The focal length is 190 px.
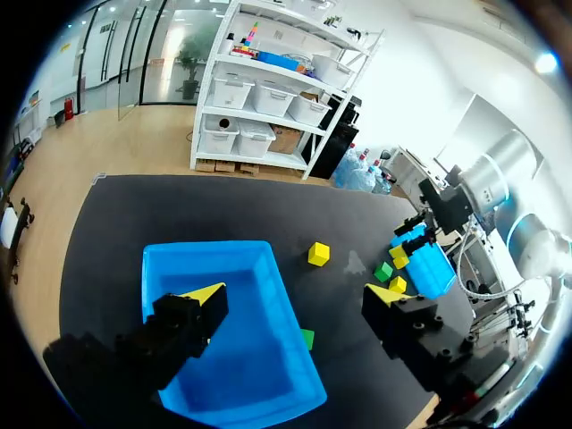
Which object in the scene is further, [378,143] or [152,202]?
[378,143]

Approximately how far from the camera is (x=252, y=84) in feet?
3.42

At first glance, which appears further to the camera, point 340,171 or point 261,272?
point 340,171

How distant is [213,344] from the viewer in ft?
0.63

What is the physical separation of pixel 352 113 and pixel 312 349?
1.91 m

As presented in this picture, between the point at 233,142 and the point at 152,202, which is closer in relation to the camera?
the point at 152,202

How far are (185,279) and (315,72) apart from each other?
5.324 ft

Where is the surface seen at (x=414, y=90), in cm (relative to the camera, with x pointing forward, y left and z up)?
(185.0, -174.4, 185.9)

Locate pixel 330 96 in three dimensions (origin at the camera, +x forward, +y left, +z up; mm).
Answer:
(1569, -354, 1205)

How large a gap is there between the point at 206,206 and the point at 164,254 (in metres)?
0.16

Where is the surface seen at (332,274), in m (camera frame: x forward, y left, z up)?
(0.351, -0.075, -0.110)

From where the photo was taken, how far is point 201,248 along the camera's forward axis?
21.1cm

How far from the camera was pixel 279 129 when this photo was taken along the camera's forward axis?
1.53 m

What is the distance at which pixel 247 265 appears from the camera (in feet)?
0.90

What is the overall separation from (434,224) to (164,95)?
3.31 metres

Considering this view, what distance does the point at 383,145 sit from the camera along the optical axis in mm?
2550

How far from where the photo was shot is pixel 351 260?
1.298 feet

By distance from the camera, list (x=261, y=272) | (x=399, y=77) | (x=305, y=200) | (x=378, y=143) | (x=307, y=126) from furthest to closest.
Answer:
1. (x=378, y=143)
2. (x=399, y=77)
3. (x=307, y=126)
4. (x=305, y=200)
5. (x=261, y=272)

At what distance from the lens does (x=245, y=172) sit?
1598 millimetres

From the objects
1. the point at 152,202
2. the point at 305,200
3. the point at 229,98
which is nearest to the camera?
the point at 152,202

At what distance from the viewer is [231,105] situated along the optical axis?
113.1 cm

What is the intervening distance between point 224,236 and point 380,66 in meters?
2.55

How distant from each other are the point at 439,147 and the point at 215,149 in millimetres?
4010
